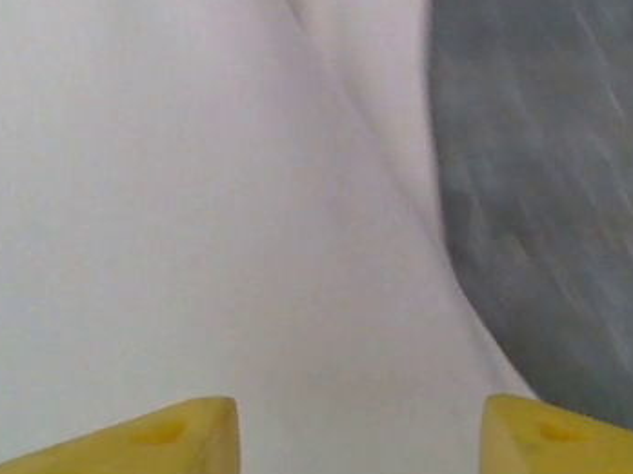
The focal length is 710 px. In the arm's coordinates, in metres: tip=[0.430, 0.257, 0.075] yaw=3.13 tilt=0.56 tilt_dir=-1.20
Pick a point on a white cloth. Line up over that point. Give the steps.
White cloth: at (82, 189)
Spot straight below the gripper: (417, 350)
Gap right in the image ≈ -0.077 m
Gap up in the image ≈ 0.032 m
Image right, in the arm's axes = (cos(yaw), sin(yaw)) = (cos(3.13), sin(3.13)) = (-1.000, 0.012)
Image up, in the arm's axes = (-sin(yaw), cos(yaw)) = (-0.012, -1.000)
Move = gap right × image right + gap up × image up = -0.077 × (-1.000, 0.012) + 0.032 × (-0.012, -1.000) = (0.077, -0.033) m
Target = tip + move = (0.430, 0.257) + (0.077, -0.033) = (0.507, 0.224) m
Distance to move = √(0.077² + (-0.033)²) = 0.084 m
Lined up before moving (within 0.02 m)? 0.084 ≥ 0.02, so no
